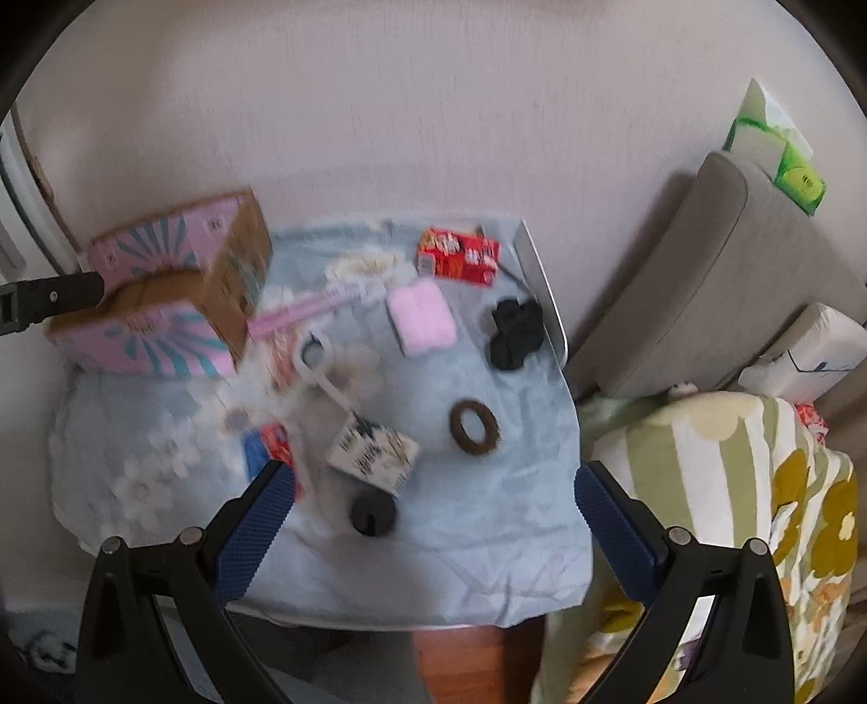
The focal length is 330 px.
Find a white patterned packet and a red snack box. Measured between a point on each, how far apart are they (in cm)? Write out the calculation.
White patterned packet: at (374, 452), depth ≈ 24.4 cm
Red snack box: at (458, 255), depth ≈ 33.6 cm
Difference in the image plane ≈ 19.6 cm
Depth difference = 33.6 - 24.4 = 9.2 cm
Total distance = √(difference in the image plane² + depth difference²) = √(19.6² + 9.2²) = 21.7 cm
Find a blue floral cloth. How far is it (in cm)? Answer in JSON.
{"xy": [488, 531], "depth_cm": 23.7}
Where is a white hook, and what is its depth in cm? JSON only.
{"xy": [320, 369], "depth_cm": 30.1}
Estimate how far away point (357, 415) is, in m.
0.283
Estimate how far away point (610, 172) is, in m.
0.297
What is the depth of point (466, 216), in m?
0.361
